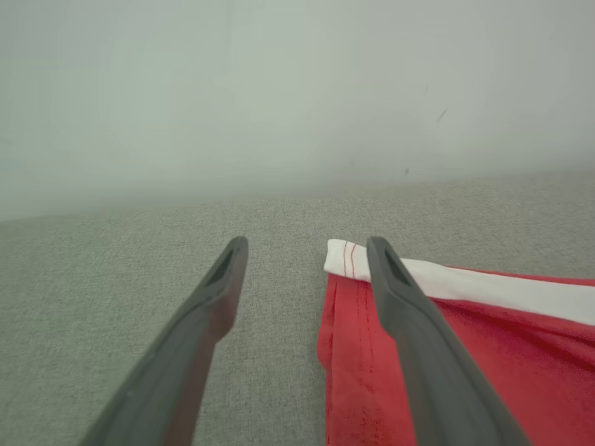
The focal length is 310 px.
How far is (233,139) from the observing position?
38.1cm

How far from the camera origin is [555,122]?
408mm

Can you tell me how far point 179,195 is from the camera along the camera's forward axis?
0.431 metres

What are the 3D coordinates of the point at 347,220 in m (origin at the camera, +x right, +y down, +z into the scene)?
(0.040, -0.002, 0.242)

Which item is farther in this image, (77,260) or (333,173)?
(333,173)

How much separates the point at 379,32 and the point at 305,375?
333 mm

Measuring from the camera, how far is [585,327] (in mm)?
134

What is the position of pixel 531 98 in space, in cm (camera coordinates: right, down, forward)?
(30.9, -16.5, 37.9)

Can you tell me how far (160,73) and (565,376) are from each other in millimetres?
402

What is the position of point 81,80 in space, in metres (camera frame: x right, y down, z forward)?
(-0.231, -0.153, 0.316)

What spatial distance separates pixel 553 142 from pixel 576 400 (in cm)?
45.0

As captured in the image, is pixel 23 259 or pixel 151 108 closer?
pixel 23 259

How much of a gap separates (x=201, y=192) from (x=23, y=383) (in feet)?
0.995

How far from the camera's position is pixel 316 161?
41.5 cm

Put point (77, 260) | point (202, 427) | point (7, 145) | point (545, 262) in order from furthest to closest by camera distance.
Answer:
point (7, 145) > point (77, 260) > point (545, 262) > point (202, 427)

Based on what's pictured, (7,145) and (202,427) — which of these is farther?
(7,145)

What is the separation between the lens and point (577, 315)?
13.9 centimetres

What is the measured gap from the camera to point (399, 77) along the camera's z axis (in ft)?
1.138

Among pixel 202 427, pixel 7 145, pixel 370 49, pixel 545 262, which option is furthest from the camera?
pixel 7 145

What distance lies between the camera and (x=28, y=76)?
307mm

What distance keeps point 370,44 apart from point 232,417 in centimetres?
35.3

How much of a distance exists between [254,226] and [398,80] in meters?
0.255

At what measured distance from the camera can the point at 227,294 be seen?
8.3cm
